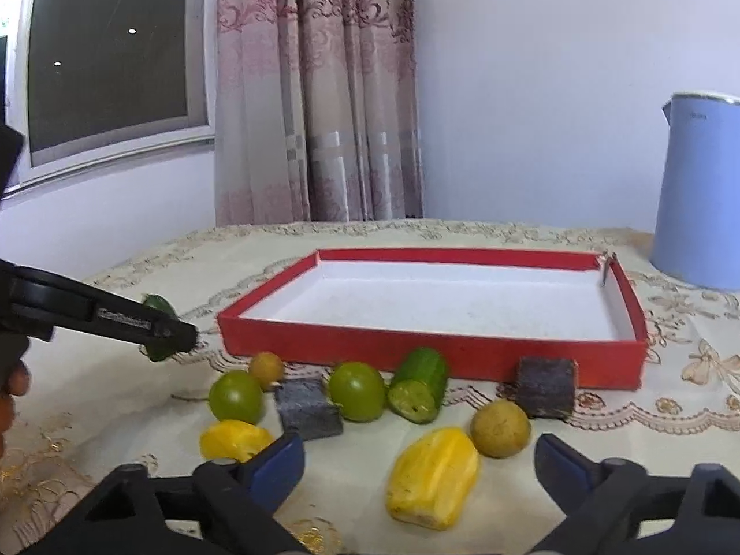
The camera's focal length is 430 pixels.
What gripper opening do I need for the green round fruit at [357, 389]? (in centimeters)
3.3
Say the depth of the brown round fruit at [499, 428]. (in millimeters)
206
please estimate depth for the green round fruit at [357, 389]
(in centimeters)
23.7
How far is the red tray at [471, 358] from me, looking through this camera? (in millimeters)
268
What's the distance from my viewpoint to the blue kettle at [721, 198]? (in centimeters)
38.2
